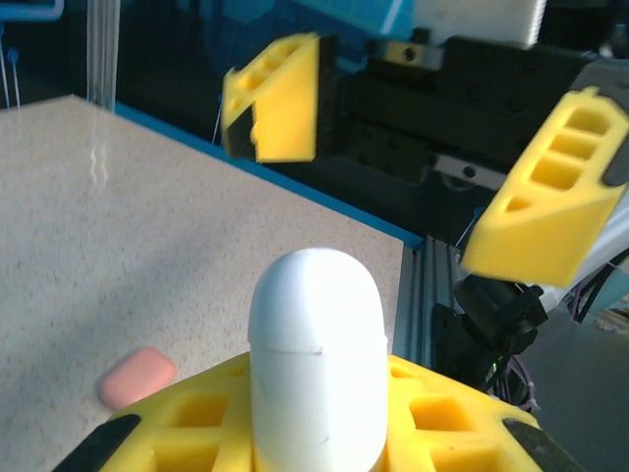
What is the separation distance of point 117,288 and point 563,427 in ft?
1.842

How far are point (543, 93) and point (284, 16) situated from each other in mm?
615

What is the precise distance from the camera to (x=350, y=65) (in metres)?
0.656

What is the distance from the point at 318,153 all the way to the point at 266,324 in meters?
0.151

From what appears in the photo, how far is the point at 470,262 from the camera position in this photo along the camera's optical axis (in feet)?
0.331

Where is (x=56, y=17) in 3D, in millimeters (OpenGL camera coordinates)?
(-438, 370, -643)

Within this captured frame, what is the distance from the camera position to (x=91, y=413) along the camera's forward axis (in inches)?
12.23

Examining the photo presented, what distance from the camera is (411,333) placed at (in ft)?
1.728

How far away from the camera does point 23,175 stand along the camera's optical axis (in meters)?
0.513

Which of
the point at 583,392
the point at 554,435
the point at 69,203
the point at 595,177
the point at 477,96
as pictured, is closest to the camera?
the point at 595,177

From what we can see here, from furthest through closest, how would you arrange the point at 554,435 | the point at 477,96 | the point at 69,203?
1. the point at 69,203
2. the point at 554,435
3. the point at 477,96

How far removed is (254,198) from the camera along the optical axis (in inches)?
26.06

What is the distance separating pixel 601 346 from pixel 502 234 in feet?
2.417

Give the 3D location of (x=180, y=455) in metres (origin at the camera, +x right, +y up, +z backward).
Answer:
(-0.019, -0.032, -0.055)

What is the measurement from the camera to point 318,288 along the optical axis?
53mm

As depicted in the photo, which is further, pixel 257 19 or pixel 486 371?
pixel 257 19

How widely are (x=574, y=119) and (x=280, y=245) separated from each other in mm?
489

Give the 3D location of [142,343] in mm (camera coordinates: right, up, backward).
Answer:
(-170, -107, -376)

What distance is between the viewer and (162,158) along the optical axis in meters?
0.666

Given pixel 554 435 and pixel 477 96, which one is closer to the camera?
pixel 477 96

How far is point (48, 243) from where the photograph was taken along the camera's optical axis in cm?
43.5

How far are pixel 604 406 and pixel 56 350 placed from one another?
26.70 inches

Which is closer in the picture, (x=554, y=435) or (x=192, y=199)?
(x=554, y=435)
